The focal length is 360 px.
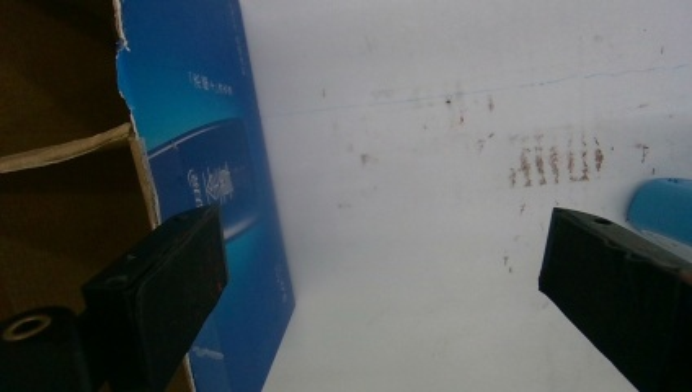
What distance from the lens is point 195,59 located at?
168mm

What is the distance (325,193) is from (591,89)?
21.5cm

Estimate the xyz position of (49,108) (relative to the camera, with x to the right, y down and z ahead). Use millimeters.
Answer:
(-167, -49, 197)

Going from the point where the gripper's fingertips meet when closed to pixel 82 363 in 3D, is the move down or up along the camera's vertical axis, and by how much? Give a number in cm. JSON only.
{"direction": "down", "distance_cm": 1.8}

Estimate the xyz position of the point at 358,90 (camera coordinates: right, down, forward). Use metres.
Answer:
(0.009, -0.080, 0.267)

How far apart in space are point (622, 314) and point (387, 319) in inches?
9.97

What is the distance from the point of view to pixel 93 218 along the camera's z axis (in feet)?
0.704

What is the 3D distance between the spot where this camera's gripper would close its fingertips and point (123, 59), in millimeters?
97

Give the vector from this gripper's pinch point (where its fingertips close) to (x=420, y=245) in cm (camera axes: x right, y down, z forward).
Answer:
(5.1, 3.3, 17.8)

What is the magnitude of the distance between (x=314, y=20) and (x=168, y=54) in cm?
14.3

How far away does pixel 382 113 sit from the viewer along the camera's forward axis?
270 mm

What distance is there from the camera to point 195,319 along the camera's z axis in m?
0.079

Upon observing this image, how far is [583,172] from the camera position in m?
0.274

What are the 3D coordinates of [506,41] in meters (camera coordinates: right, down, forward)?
(0.117, -0.113, 0.256)

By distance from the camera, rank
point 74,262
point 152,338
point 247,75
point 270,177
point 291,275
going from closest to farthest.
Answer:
point 152,338
point 74,262
point 247,75
point 270,177
point 291,275

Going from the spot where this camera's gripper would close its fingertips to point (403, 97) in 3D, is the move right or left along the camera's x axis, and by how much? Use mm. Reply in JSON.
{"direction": "right", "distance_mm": 34}

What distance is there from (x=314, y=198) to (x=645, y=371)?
0.238 m

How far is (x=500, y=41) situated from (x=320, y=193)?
0.175 metres

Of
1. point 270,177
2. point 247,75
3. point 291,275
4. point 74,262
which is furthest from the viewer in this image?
point 291,275

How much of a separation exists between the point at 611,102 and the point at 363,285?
23.7 centimetres

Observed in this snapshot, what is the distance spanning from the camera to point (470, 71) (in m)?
0.261

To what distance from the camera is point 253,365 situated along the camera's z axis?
0.643 feet

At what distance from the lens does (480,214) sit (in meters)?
0.284

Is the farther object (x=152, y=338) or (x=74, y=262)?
(x=74, y=262)

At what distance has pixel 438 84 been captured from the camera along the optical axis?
0.264 m

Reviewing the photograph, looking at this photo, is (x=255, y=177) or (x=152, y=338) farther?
(x=255, y=177)

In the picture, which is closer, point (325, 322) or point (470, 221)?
point (470, 221)
